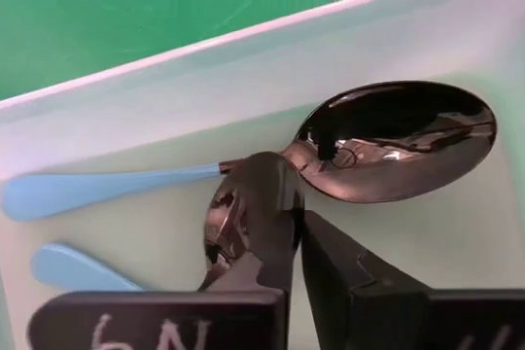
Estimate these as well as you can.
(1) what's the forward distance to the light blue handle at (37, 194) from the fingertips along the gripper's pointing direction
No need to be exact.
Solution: 37 mm
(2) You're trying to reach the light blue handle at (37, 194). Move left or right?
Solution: Left
